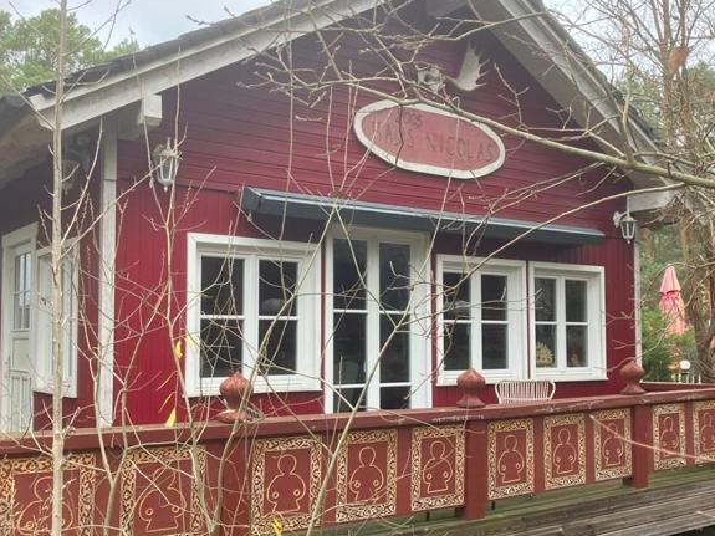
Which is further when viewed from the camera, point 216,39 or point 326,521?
point 216,39

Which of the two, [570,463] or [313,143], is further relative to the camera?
[313,143]

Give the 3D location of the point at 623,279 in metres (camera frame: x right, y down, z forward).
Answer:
(3.26, 0.14, 9.38)

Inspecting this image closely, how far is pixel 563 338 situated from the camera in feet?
28.8

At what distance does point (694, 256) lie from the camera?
1047 centimetres

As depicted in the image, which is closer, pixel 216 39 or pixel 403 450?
pixel 403 450

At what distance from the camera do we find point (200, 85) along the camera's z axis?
6.54m

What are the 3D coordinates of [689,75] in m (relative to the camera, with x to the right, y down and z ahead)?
(4.57, -2.65, 10.65)

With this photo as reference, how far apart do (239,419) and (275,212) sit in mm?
2807

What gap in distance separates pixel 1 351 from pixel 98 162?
10.2 feet

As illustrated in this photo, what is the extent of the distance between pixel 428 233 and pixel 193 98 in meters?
2.60

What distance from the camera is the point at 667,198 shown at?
8.91 metres

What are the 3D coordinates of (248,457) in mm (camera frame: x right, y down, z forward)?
(-624, 1078, 4336)

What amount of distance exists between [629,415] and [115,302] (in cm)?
436

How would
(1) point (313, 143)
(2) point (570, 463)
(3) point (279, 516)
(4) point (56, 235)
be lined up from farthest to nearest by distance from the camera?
(1) point (313, 143), (2) point (570, 463), (3) point (279, 516), (4) point (56, 235)

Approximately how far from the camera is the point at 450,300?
26.3ft

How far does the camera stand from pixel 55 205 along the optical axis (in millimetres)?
3154

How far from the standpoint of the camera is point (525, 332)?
844 cm

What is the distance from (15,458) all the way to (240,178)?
3.49 m

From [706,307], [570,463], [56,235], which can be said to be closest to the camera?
[56,235]

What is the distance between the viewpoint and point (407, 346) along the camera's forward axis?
7735mm

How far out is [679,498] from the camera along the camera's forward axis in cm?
681

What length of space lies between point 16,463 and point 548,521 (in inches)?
153
